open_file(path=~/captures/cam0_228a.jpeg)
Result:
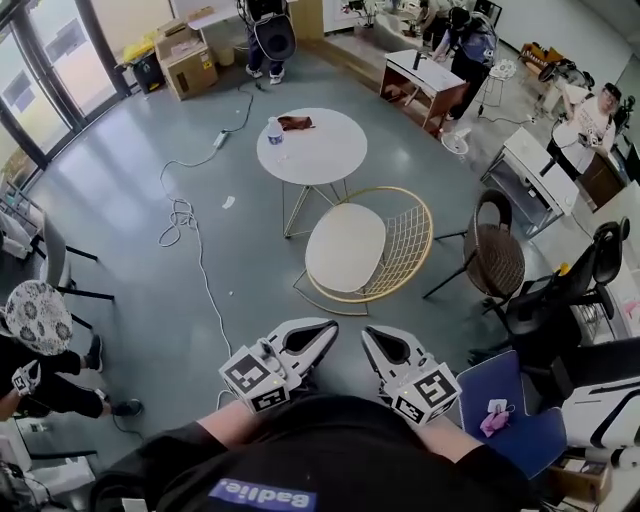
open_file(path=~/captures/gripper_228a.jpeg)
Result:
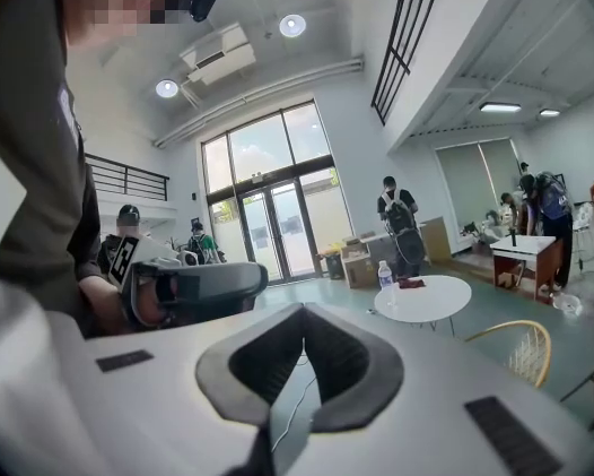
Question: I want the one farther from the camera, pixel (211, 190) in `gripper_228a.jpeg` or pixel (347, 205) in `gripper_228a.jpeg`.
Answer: pixel (211, 190) in `gripper_228a.jpeg`

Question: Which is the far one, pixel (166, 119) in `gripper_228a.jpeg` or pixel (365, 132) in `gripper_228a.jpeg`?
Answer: pixel (166, 119) in `gripper_228a.jpeg`

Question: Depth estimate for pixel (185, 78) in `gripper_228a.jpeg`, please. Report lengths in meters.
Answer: 2.57

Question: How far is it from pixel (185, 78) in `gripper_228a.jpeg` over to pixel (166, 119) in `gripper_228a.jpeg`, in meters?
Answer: 1.75

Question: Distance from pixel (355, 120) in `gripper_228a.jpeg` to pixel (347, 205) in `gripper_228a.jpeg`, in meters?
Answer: 1.95

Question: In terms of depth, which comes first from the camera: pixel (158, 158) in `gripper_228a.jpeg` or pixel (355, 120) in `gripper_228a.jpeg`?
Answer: pixel (355, 120) in `gripper_228a.jpeg`

